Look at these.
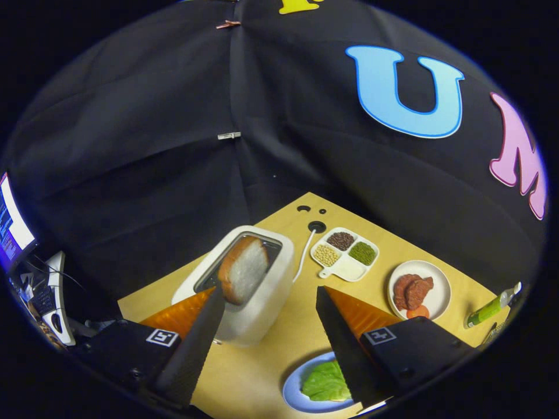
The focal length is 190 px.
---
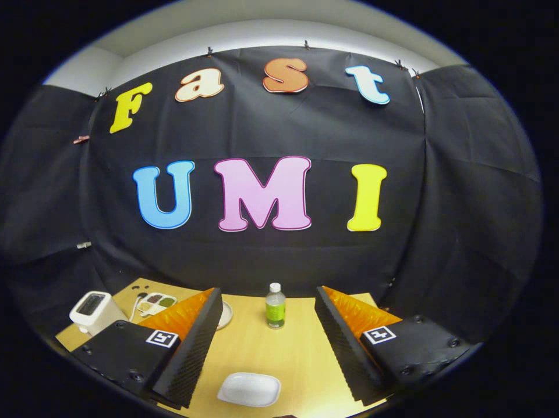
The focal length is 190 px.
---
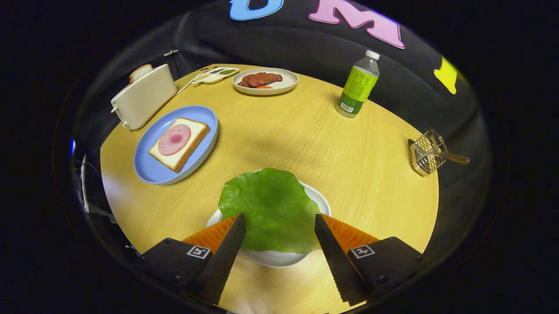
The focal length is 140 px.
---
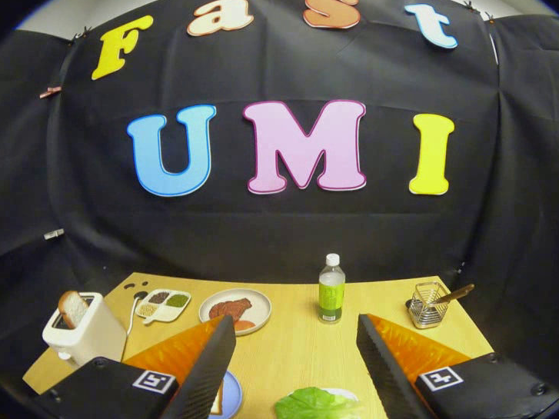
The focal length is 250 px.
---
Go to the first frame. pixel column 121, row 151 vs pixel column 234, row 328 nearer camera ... Pixel column 234, row 328
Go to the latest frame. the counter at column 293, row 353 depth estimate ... 0.473 meters
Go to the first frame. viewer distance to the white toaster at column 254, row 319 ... 0.199 meters
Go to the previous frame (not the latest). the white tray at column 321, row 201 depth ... 0.178 meters
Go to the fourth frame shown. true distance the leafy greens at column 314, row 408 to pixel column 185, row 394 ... 0.397 meters
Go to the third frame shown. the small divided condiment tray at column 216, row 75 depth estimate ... 0.399 meters
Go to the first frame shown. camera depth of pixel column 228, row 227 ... 0.956 meters
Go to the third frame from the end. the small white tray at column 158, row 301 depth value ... 0.590 meters
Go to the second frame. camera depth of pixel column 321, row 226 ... 0.717 meters
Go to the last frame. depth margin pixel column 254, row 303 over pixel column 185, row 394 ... 0.615 meters
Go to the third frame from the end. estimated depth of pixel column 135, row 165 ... 0.704 meters
